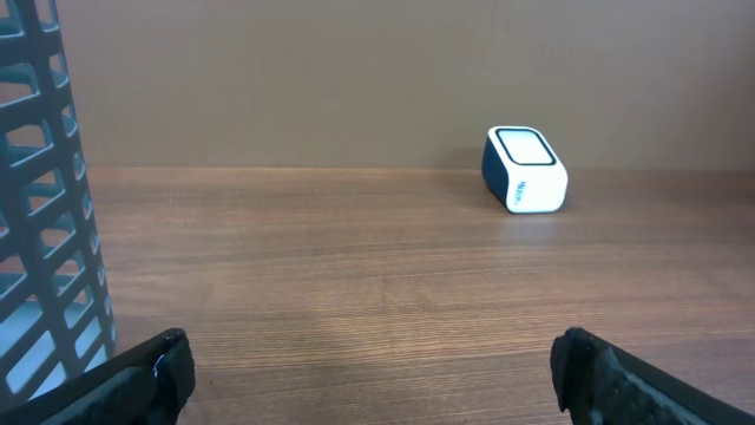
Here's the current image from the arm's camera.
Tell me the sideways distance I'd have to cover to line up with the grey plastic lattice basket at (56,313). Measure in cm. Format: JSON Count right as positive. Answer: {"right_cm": -15.5}
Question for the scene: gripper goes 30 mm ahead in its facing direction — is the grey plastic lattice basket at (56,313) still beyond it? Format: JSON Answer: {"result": true}
